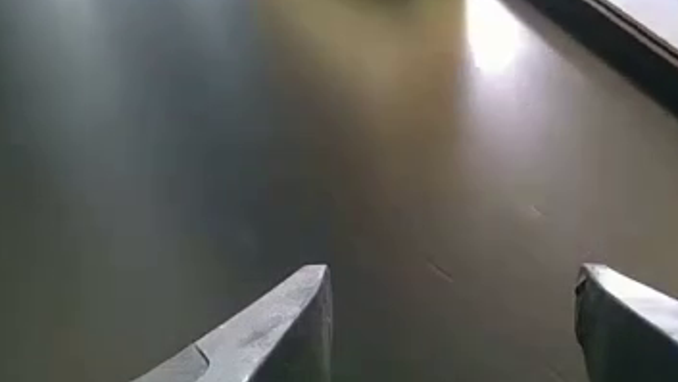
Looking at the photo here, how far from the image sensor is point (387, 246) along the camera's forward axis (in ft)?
0.92

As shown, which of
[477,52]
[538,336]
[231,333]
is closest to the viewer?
[231,333]

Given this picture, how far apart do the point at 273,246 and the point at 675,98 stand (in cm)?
28.4

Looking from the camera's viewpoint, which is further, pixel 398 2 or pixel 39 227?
pixel 398 2

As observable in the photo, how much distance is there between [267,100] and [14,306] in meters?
0.16

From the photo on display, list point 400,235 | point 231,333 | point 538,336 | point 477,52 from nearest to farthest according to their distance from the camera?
point 231,333 < point 538,336 < point 400,235 < point 477,52

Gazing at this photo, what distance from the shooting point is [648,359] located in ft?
0.25

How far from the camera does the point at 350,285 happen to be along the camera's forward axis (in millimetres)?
263

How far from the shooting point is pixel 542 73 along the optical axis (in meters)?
0.39

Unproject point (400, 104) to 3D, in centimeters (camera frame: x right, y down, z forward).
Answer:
(3.6, -4.9, 35.3)

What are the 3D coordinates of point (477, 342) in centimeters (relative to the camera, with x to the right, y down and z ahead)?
(5.7, 6.2, 25.0)

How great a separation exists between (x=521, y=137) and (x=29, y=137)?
0.25 meters

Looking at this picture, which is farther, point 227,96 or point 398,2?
point 398,2

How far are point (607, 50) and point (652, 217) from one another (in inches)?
6.14

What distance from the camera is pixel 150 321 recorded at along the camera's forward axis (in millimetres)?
243

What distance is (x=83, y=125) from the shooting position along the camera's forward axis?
0.31 metres

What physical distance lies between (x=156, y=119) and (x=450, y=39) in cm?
19.8

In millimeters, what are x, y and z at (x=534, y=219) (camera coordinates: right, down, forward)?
(98, 14, 303)

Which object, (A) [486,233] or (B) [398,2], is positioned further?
(B) [398,2]

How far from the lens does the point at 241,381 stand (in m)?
0.07

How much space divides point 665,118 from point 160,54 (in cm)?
30.9

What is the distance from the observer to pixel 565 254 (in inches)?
11.37

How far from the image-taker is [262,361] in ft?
0.23
